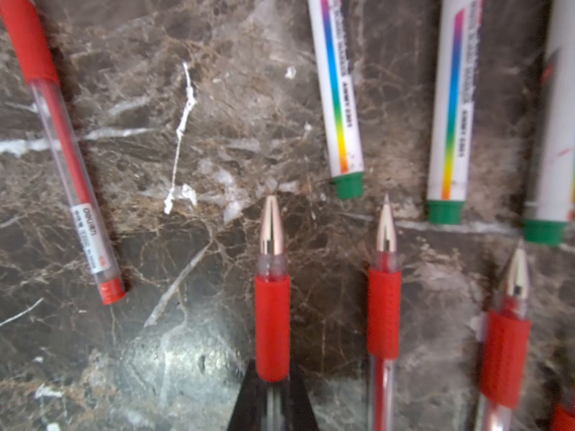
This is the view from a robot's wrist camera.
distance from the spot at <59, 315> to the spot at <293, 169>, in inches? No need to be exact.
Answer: about 5 in
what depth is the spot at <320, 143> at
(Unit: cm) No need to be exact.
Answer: about 9 cm
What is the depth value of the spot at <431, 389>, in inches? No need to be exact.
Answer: about 4 in
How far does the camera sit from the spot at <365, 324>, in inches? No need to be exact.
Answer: about 4 in
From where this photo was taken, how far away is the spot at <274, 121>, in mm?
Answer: about 92 mm
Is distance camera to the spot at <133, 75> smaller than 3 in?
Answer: no
